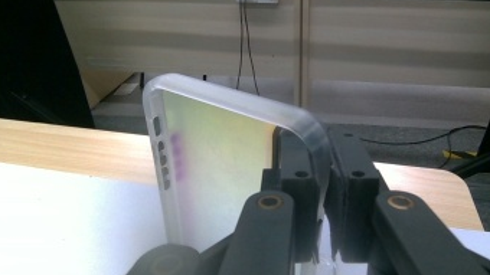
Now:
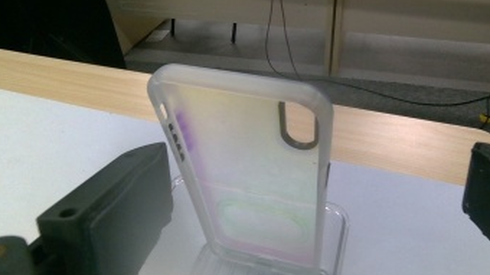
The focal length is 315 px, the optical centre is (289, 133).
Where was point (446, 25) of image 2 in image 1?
[403, 70]
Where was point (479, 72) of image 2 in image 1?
[437, 111]
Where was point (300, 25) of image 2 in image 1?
[269, 74]
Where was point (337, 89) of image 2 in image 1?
hidden
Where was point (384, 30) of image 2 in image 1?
[347, 77]
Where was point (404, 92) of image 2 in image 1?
[371, 133]
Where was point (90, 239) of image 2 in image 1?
on the gripper
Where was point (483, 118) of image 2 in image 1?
[446, 154]
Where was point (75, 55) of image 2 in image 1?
[38, 112]
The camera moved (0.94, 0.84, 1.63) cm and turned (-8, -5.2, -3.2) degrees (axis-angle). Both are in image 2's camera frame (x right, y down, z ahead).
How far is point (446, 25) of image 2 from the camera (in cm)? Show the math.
Match in image 1: (403, 70)
Lens distortion: small
Without the rotation = (403, 70) rotated by (8, 5.2, 3.2) degrees = (447, 27)
Disparity in y = 27 - 25 = 2 px, too small to triangulate
Estimated depth ≈ 125.2 cm
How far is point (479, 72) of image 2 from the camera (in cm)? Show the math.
Match in image 1: (437, 111)
Lens distortion: small
Without the rotation = (437, 111) rotated by (8, 5.2, 3.2) degrees = (479, 74)
Disparity in y = 74 - 72 = 2 px, too small to triangulate
Estimated depth ≈ 157.9 cm
